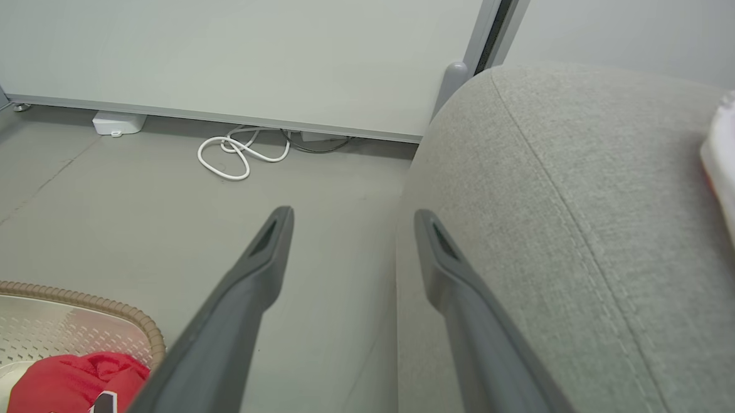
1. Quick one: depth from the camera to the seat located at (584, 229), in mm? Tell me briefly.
Around 142 mm.
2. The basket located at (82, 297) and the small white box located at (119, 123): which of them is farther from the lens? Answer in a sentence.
The small white box, it's more distant.
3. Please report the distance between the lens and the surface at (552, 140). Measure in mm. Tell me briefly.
190 mm from the camera.
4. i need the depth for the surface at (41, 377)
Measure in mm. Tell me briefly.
About 278 mm.
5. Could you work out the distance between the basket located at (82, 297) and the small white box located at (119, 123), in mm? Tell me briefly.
Around 562 mm.
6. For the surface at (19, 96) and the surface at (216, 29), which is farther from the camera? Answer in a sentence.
The surface at (19, 96) lies farther out.
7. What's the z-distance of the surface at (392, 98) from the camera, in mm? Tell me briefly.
Looks like 614 mm.
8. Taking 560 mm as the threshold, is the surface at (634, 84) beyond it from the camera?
nope
